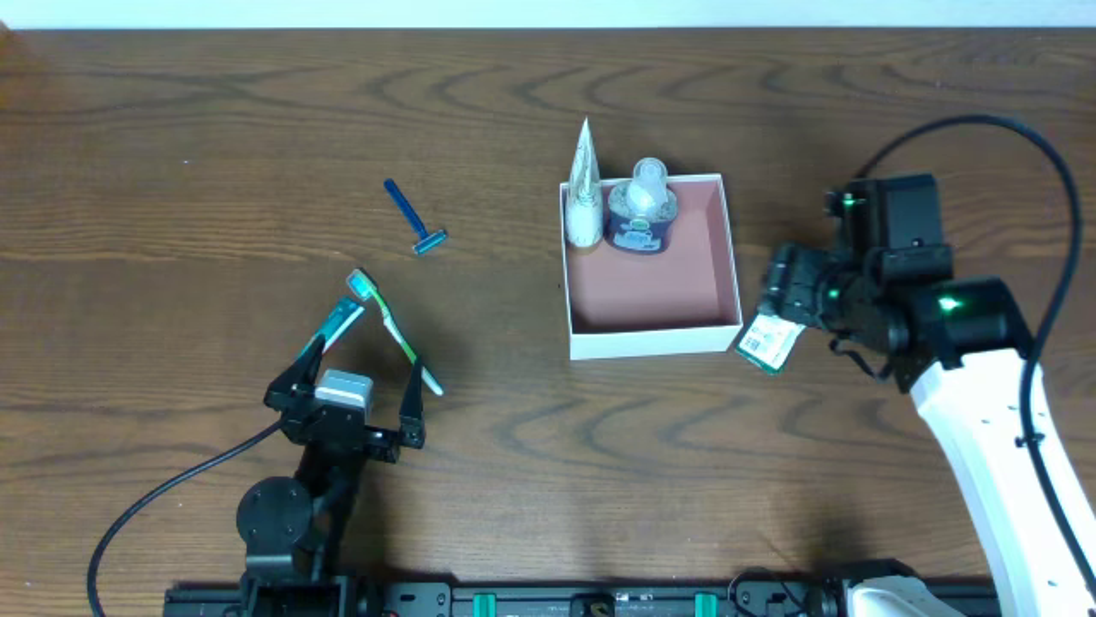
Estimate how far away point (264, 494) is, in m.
0.598
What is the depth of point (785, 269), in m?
0.689
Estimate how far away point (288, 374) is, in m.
0.705
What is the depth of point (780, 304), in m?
0.678
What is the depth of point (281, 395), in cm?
69.2
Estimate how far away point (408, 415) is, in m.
0.700
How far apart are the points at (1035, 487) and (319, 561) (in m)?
0.524
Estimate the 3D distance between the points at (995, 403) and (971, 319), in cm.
5.6
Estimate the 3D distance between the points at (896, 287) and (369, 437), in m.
0.443
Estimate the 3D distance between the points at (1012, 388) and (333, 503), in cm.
51.9
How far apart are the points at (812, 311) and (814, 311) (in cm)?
0.2
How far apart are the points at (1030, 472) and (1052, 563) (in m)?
0.050
